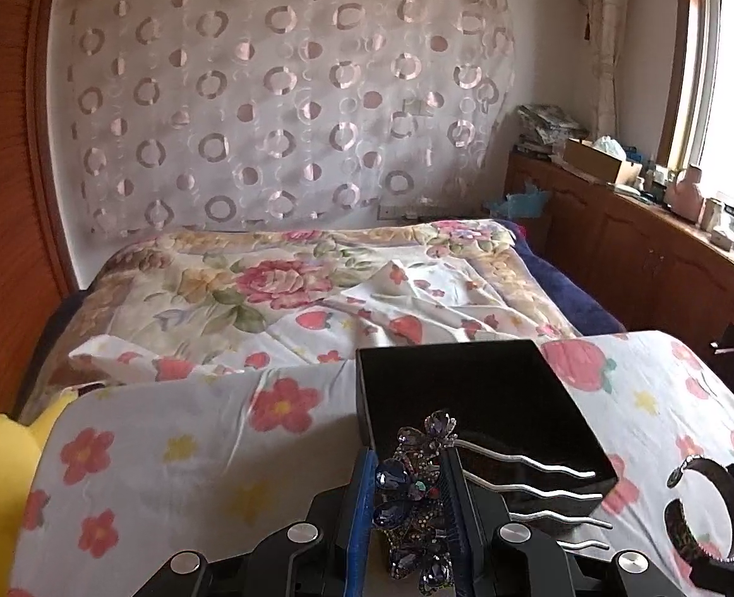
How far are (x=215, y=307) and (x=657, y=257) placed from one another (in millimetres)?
1485

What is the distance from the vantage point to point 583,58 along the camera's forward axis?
1.671 m

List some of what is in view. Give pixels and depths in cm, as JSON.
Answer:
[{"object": "hair comb", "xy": [416, 501], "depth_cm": 10.7}]

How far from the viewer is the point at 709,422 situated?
24.9 cm

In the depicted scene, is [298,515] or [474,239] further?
[474,239]

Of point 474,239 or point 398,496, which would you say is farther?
point 474,239

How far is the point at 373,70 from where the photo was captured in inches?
66.09

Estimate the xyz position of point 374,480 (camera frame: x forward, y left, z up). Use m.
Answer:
(0.104, -0.001, -0.052)

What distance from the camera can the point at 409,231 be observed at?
1304 mm

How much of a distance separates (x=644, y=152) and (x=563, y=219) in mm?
628

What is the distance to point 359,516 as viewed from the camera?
0.082 m

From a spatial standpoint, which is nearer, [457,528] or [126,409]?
[457,528]

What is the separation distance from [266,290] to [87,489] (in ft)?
2.557

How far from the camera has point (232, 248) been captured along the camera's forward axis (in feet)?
3.849

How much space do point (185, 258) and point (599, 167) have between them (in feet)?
5.480

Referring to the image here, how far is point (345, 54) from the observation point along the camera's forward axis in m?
1.610

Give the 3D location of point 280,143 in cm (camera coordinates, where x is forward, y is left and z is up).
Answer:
(176.9, 42.9, 76.2)

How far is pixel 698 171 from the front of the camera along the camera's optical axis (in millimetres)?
1090
